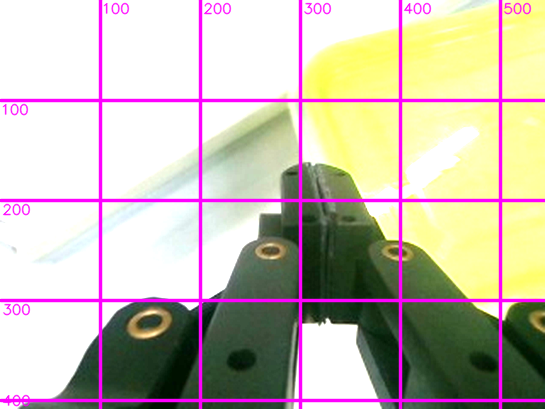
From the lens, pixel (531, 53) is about 8 inches away.
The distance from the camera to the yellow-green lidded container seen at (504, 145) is 7 inches.
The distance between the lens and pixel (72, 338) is 6 inches.
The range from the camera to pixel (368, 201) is 6 inches.
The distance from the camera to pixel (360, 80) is 7 inches.
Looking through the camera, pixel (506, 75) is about 7 inches away.
